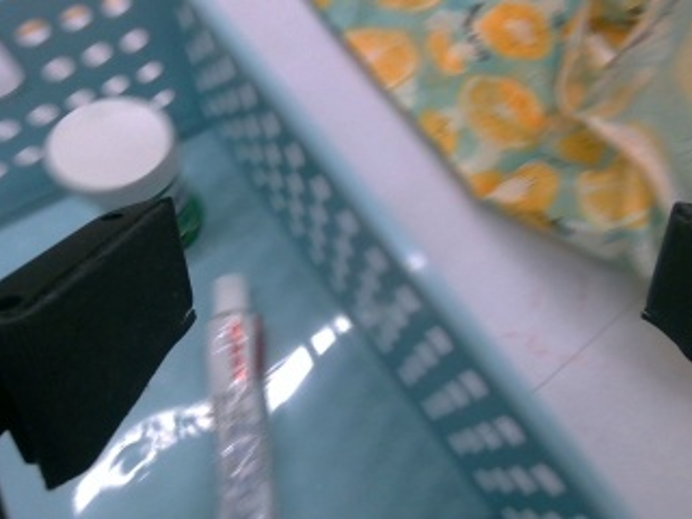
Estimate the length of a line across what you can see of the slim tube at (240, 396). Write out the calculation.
True size: about 1.8 cm
Opposite edges: (212, 399), (264, 395)
Apparent size = sqrt((264 - 212)^2 + (399 - 395)^2) = 52 px
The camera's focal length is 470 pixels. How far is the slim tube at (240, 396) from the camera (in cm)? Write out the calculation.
Depth = focal length * true size / apparent size = 470 * 1.8 / 52 = 16.3 cm
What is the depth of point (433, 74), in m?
0.26
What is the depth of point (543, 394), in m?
0.20
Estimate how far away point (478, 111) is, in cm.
24.9
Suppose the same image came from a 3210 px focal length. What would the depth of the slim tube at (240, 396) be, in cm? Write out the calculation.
Depth = focal length * true size / apparent size = 3210 * 1.8 / 52 = 111.1 cm
